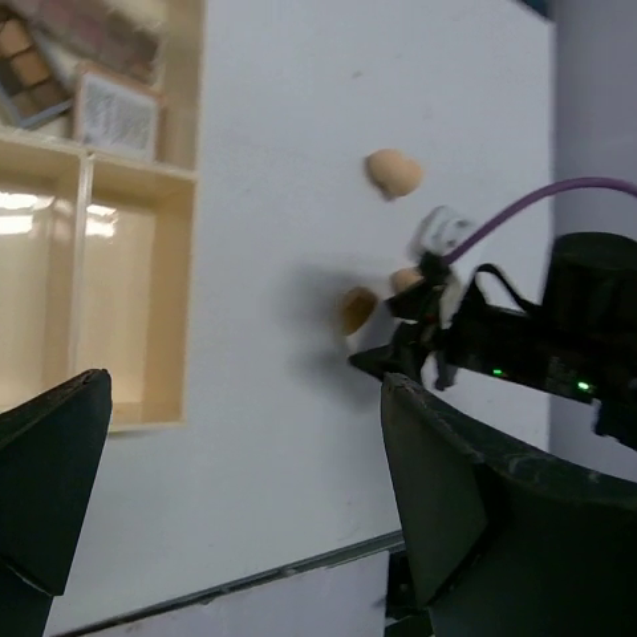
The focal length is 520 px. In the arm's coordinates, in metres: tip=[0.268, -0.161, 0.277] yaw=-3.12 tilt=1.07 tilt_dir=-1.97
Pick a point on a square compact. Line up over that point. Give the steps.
Square compact: at (11, 63)
Going straight down, the gripper lands at: (33, 359)
Gap right in the picture ≈ -0.023 m
Gap up in the picture ≈ 0.194 m
Picture right, in the arm's axes = (cos(yaw), sin(yaw)) = (cos(-3.12), sin(-3.12)) = (-1.000, -0.022)
Picture up, in the arm's axes = (-sin(yaw), cos(yaw)) = (0.022, -1.000)
Move = gap right · picture right + gap up · picture up = -0.023 · (-1.000, -0.022) + 0.194 · (0.022, -1.000) = (0.027, -0.193) m
Goal = tip + move = (0.268, -0.161) + (0.027, -0.193) = (0.295, -0.354) m
Distance to move = √(0.027² + (-0.193)²) = 0.195 m
Already lined up (within 0.02 m)? 0.195 ≥ 0.02, so no
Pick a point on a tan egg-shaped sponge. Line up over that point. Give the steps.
Tan egg-shaped sponge: at (392, 169)
Going straight down, the gripper lands at: (33, 359)
Gap right in the picture ≈ 0.320 m
Gap up in the picture ≈ 0.185 m
Picture right, in the arm's axes = (cos(yaw), sin(yaw)) = (cos(-3.12), sin(-3.12)) = (-1.000, -0.022)
Picture up, in the arm's axes = (-sin(yaw), cos(yaw)) = (0.022, -1.000)
Move = gap right · picture right + gap up · picture up = 0.320 · (-1.000, -0.022) + 0.185 · (0.022, -1.000) = (-0.316, -0.192) m
Goal = tip + move = (0.268, -0.161) + (-0.316, -0.192) = (-0.048, -0.353) m
Distance to move = √((-0.316)² + (-0.192)²) = 0.370 m
Already lined up (within 0.02 m)? 0.370 ≥ 0.02, so no
